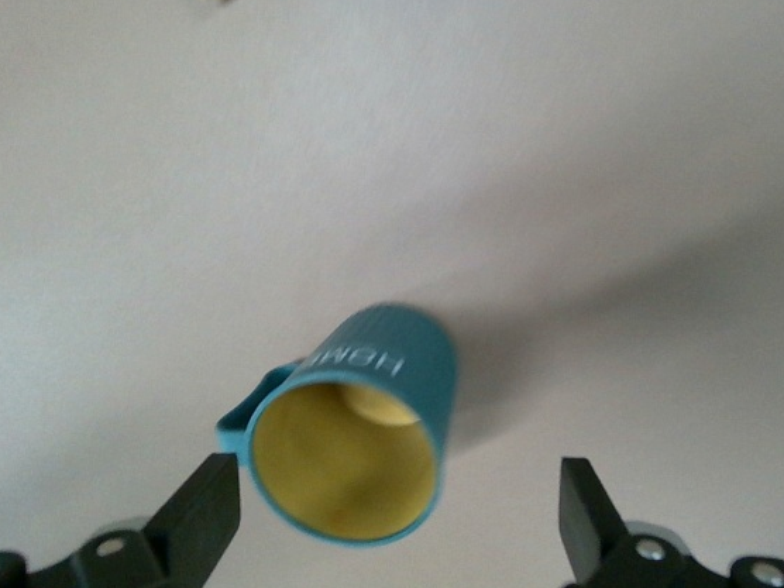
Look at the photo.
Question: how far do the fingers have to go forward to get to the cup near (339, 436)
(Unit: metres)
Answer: Around 0.116 metres

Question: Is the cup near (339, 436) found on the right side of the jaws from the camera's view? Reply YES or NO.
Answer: NO

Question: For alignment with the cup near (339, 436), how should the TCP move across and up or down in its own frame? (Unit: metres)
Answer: 0.041 metres left and 0.041 metres down

